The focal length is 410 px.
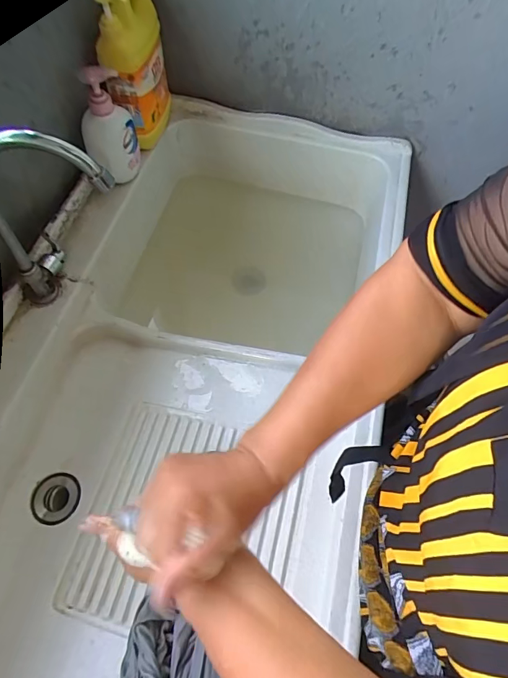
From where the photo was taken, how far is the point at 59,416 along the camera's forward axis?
24.01 inches

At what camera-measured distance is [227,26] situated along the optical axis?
733 millimetres

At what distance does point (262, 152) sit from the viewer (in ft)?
2.75

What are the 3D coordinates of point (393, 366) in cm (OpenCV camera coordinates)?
(10.7, 2.1, 31.3)

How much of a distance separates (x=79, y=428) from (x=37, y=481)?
8.8cm

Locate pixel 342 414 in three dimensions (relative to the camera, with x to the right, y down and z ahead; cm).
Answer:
(7.0, 6.0, 32.1)

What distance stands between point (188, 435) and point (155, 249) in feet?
2.20

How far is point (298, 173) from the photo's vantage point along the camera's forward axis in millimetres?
858

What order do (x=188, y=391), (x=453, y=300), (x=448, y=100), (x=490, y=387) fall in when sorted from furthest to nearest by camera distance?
1. (x=448, y=100)
2. (x=188, y=391)
3. (x=453, y=300)
4. (x=490, y=387)

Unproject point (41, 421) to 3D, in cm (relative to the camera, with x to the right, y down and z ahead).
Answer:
(-31.4, 12.2, 60.3)

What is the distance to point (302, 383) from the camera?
331 mm

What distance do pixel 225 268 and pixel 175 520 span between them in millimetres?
932

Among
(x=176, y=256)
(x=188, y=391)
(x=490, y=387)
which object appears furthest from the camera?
(x=176, y=256)

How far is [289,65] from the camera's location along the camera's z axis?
710mm

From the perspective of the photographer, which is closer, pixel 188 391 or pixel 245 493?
pixel 245 493

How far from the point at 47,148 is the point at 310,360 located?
349mm

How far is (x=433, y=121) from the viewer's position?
2.364ft

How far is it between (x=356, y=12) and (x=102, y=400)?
2.260 ft

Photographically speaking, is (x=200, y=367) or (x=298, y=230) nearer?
(x=200, y=367)

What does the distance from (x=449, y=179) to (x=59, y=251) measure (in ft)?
2.45

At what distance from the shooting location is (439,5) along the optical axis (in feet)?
1.81

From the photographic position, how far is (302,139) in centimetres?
80.1

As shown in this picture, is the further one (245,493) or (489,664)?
(245,493)
